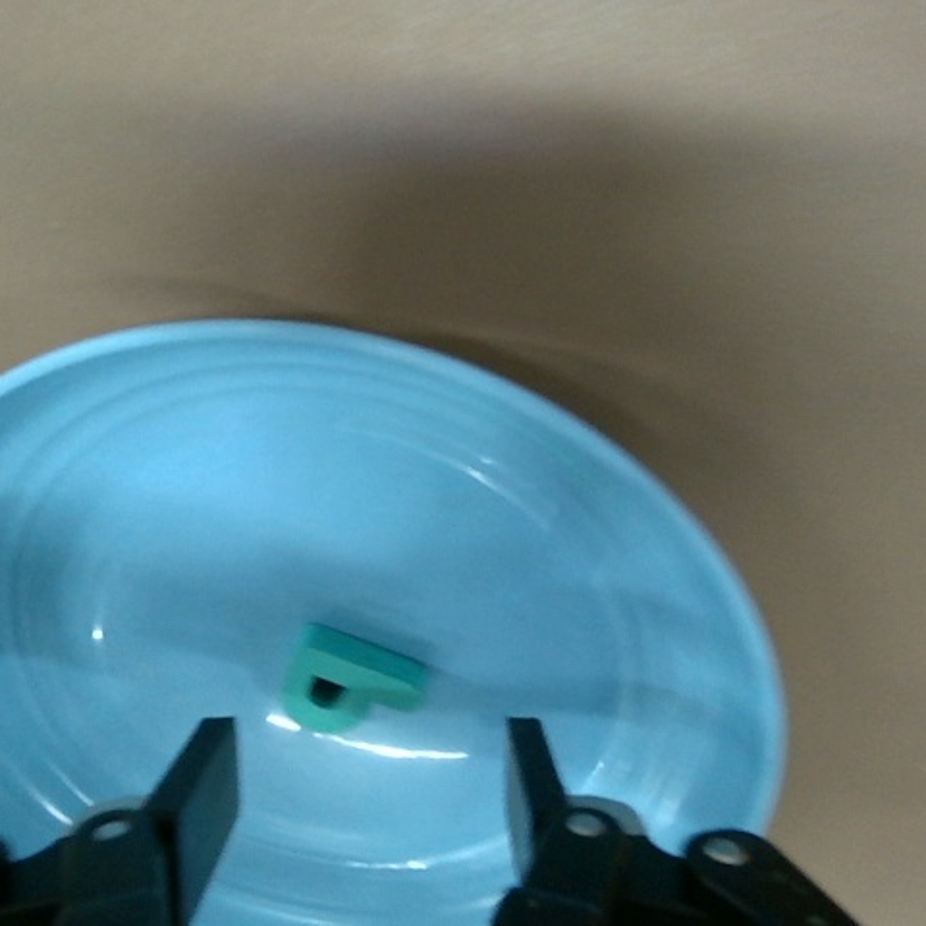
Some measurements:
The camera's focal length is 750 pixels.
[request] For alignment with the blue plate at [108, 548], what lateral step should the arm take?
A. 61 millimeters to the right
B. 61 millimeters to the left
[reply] B. 61 millimeters to the left
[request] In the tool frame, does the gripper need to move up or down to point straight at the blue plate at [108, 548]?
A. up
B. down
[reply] A. up
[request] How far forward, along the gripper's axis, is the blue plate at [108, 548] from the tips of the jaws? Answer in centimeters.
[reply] 1.2 centimeters
